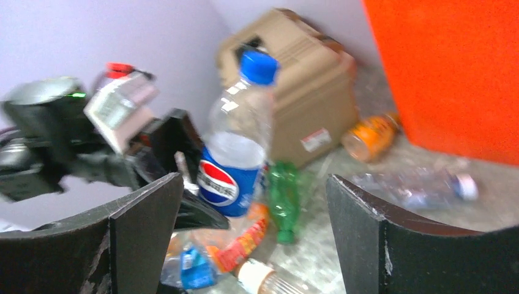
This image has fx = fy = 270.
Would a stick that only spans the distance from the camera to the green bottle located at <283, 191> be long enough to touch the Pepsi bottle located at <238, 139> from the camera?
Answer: yes
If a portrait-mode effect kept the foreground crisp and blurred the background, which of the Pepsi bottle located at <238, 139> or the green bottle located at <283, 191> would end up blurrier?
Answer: the green bottle
